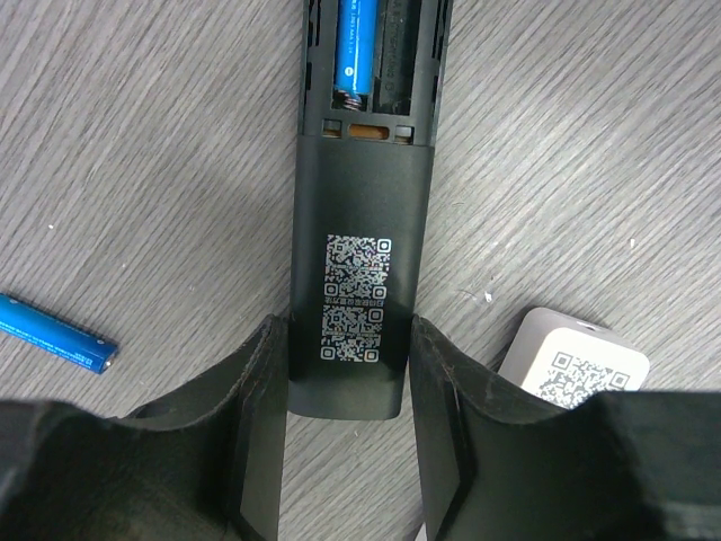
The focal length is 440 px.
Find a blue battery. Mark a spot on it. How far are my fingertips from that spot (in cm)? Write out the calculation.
Where the fingertips would meet: at (351, 327), depth ≈ 14.9 cm
Blue battery: at (20, 320), depth ≈ 14.1 cm
Forward = object depth - fingertip depth = 14.1 - 14.9 = -0.8 cm
Right of the fingertips ≈ -10.7 cm
Down from the fingertips ≈ -0.3 cm
Distance = √(forward² + right² + down²) = √((-0.8)² + (-10.7)² + (-0.3)²) = 10.7 cm
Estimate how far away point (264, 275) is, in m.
0.15
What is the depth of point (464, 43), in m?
0.13
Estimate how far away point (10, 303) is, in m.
0.14
